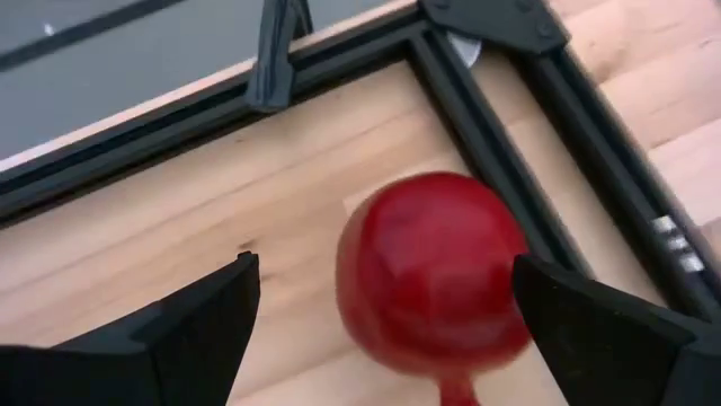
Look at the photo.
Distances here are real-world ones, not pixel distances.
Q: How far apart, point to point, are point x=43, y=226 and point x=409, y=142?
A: About 212 mm.
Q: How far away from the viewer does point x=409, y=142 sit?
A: About 212 mm.
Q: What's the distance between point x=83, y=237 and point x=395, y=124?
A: About 187 mm.
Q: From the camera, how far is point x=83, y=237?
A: About 201 mm.
